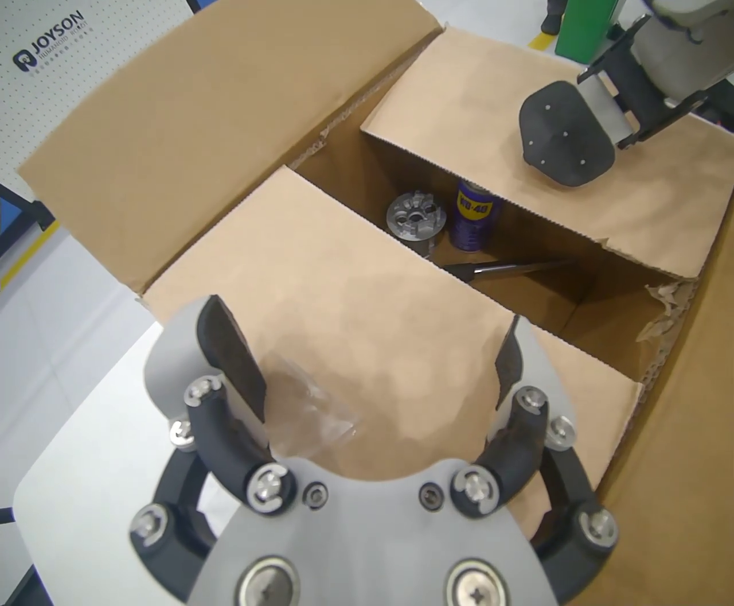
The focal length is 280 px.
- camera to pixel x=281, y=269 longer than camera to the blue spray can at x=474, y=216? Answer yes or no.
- No.
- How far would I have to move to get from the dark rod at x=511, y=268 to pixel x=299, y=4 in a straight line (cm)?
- roughly 28.2 cm
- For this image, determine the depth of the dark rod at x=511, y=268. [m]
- Somewhere near 0.274 m.
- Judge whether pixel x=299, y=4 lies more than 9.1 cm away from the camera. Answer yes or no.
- Yes.
